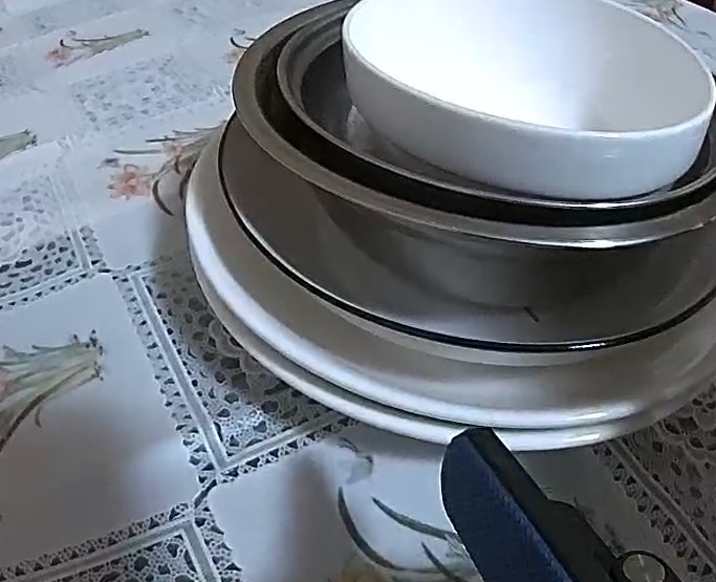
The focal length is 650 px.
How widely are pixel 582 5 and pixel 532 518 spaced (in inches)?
6.67

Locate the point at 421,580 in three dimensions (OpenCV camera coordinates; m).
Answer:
(0.019, 0.071, 0.149)

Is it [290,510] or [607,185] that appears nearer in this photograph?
[607,185]

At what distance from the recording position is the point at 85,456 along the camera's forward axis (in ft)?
0.559

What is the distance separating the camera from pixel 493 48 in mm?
199

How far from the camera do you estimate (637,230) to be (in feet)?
0.419

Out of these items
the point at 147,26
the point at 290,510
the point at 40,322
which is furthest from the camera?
the point at 147,26

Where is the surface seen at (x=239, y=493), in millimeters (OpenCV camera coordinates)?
(-29, 54, 165)

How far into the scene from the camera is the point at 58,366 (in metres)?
0.194

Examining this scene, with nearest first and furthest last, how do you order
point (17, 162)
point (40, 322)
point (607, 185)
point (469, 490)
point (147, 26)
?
1. point (469, 490)
2. point (607, 185)
3. point (40, 322)
4. point (17, 162)
5. point (147, 26)

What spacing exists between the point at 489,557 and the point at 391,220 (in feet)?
0.231

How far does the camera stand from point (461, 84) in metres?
0.197

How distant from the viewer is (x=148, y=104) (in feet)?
1.081

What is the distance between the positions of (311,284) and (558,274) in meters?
0.057

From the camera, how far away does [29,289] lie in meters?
0.221

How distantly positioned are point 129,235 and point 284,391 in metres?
0.102

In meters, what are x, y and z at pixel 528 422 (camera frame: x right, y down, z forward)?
(0.039, 0.028, 0.137)

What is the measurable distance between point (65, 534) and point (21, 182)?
190mm

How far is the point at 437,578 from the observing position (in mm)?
150

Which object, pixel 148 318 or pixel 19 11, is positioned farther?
pixel 19 11

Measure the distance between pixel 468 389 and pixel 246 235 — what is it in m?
0.068

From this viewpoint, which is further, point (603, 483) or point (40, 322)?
point (40, 322)

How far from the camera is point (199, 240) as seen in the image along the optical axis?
185 millimetres
